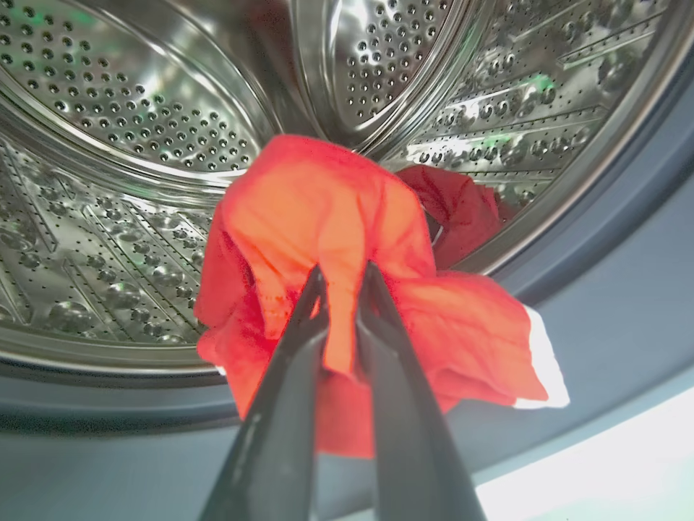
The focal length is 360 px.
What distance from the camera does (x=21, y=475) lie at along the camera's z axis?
0.398 ft

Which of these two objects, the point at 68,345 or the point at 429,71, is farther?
the point at 429,71

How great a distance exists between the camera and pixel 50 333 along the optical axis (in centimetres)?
16.4

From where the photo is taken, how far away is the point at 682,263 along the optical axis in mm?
136

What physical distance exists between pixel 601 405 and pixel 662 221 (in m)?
0.082

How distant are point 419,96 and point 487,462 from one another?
38.6cm

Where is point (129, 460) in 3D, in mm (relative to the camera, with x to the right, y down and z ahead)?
(-90, 82, 148)

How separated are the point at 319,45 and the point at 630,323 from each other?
1.193 feet

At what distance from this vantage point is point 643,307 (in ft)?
0.477

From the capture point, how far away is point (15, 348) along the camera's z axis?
0.146 meters

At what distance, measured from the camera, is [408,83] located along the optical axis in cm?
41.9

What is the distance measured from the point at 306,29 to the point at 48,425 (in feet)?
1.222

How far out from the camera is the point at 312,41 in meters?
0.361

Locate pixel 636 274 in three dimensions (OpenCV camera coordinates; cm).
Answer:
(12.5, 0.6, 15.1)

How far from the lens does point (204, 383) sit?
19.2cm

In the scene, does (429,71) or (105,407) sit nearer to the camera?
(105,407)

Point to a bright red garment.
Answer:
[326, 210]

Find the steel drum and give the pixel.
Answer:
[72,144]
